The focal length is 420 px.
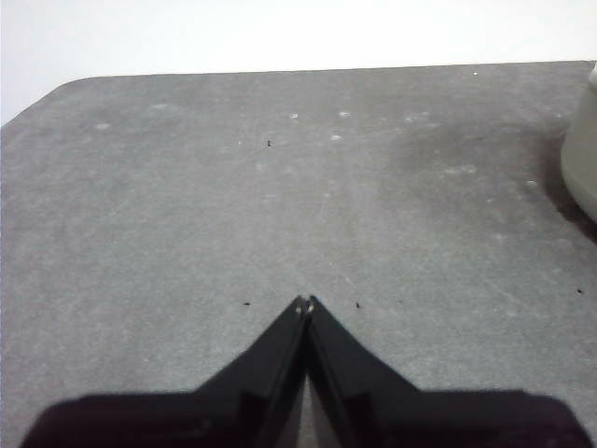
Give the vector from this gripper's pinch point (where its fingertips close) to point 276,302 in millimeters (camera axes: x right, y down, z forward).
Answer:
(-19, 24, 143)

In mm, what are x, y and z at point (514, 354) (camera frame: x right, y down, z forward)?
(118, 73, 240)

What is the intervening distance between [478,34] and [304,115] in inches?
14.02

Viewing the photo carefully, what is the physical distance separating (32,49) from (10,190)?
39.7cm

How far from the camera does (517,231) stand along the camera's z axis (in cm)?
33.2

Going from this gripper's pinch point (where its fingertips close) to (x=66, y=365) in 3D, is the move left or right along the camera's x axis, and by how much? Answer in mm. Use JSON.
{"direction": "left", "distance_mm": 135}

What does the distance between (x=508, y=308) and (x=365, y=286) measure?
0.09 metres

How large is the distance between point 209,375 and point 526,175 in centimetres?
33.6

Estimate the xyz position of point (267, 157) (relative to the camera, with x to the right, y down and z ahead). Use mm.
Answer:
(-40, -71, 448)

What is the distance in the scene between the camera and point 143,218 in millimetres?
359

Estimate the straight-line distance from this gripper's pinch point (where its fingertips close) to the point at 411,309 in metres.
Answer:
0.15

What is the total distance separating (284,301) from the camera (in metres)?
0.28

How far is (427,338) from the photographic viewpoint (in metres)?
0.25

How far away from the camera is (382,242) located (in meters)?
0.33

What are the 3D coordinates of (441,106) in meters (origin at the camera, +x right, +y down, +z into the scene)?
(0.176, -0.152, 0.550)

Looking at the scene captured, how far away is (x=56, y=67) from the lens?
69.4 centimetres

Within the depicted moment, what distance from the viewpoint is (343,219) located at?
35.0 centimetres

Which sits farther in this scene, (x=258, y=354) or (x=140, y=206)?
(x=140, y=206)

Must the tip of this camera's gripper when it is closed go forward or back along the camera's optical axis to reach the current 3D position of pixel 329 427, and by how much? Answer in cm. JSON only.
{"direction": "back", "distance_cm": 4.5}

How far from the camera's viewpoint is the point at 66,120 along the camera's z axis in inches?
21.63

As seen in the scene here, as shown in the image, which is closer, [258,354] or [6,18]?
[258,354]

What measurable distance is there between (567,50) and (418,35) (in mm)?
256

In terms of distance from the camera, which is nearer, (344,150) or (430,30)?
(344,150)

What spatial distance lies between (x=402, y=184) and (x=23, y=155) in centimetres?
40.8

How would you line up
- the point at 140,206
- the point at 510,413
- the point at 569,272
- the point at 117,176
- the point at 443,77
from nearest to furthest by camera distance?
the point at 510,413, the point at 569,272, the point at 140,206, the point at 117,176, the point at 443,77

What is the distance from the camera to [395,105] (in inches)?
21.96

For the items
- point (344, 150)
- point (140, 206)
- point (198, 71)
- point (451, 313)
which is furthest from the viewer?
point (198, 71)
